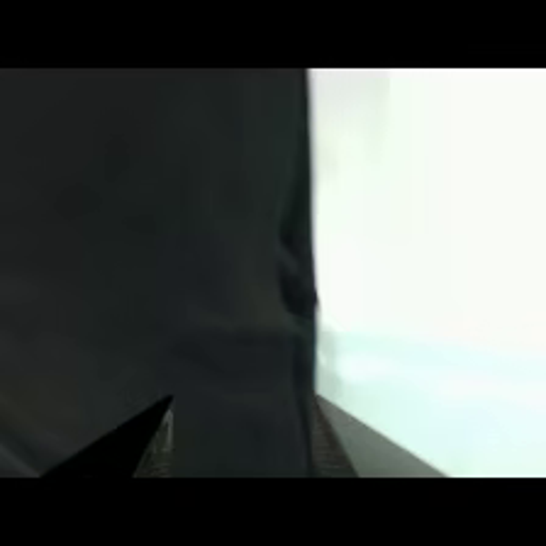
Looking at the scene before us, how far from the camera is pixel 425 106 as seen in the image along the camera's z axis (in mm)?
170

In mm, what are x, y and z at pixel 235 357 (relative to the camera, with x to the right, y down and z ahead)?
(-1, 26, 267)

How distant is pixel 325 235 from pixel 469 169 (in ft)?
0.182

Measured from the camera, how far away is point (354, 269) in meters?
0.213

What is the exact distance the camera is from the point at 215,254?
9.37 inches

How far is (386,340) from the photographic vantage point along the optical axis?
8.88 inches

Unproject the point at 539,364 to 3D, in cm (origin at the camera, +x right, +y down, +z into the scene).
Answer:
(10.9, 2.2, 20.1)

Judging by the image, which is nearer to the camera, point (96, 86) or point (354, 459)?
point (354, 459)

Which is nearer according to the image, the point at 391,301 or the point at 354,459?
the point at 354,459

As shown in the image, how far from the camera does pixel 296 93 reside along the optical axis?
186 mm

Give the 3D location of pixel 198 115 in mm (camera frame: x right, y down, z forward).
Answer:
(-14, -69, 206)

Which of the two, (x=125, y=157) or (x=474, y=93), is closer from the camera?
(x=474, y=93)

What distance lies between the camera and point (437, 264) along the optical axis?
0.650ft

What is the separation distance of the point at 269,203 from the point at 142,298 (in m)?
0.091

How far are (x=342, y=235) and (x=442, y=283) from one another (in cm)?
4.0

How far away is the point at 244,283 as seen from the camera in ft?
0.788

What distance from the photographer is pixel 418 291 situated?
0.207 m

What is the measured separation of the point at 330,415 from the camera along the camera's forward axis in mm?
173

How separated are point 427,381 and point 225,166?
11.8cm
